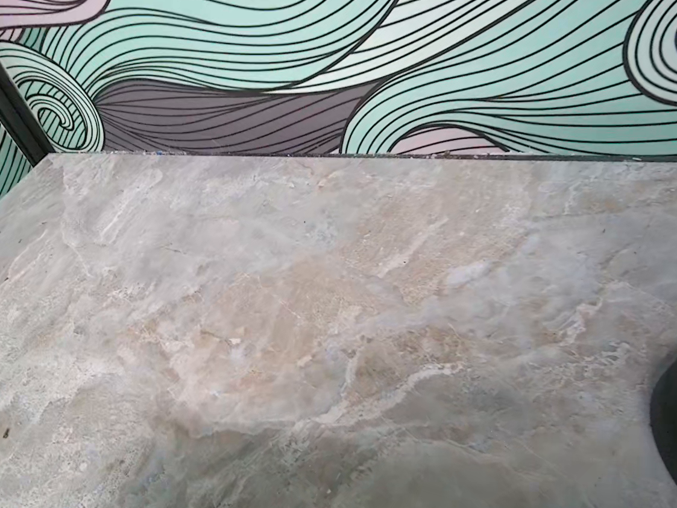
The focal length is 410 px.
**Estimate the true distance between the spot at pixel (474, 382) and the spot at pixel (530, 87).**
22.6 centimetres

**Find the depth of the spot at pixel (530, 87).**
34.9 centimetres

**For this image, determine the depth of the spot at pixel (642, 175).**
31.6 centimetres

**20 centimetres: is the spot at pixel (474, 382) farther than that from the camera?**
yes

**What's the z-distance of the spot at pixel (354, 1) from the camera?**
33.5 centimetres

